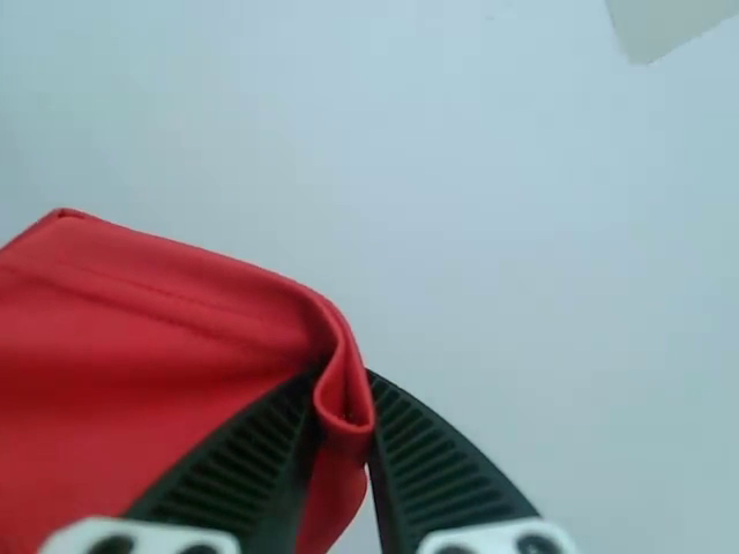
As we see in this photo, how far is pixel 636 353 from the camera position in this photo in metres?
0.273

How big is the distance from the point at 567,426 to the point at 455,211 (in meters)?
0.127

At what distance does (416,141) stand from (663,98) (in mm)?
126

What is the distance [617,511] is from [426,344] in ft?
0.453

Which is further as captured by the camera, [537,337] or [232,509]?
[537,337]

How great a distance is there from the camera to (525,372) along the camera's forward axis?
271 millimetres

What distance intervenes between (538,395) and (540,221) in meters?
0.090

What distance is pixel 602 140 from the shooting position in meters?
0.262

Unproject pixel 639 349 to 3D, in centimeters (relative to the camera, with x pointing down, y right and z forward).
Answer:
(4.0, 14.2, 27.3)

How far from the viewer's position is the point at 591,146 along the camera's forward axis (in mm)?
262

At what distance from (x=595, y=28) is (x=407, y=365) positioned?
0.190 m

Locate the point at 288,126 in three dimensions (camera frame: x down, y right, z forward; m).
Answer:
(-0.070, -0.037, 0.250)

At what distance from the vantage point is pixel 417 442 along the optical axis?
0.099 metres

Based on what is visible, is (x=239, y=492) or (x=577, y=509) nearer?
(x=239, y=492)

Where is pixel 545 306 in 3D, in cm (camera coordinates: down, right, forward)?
(1.7, 9.2, 26.8)

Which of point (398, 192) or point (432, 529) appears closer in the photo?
point (432, 529)

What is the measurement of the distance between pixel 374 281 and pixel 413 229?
0.106ft

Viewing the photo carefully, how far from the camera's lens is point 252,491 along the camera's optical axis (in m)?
0.087

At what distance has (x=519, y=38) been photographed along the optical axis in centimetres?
25.5

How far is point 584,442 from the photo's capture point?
27.6 centimetres

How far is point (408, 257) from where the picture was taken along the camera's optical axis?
26.1 cm
